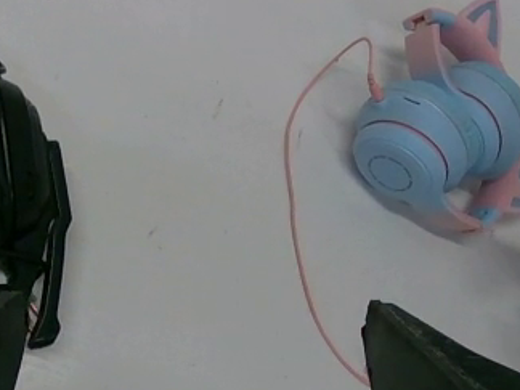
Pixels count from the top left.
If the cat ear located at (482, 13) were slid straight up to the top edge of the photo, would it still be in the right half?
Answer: yes
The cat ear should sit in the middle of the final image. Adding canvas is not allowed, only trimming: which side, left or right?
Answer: left
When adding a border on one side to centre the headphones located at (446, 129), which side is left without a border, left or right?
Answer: left
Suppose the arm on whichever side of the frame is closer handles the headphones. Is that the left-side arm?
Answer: no
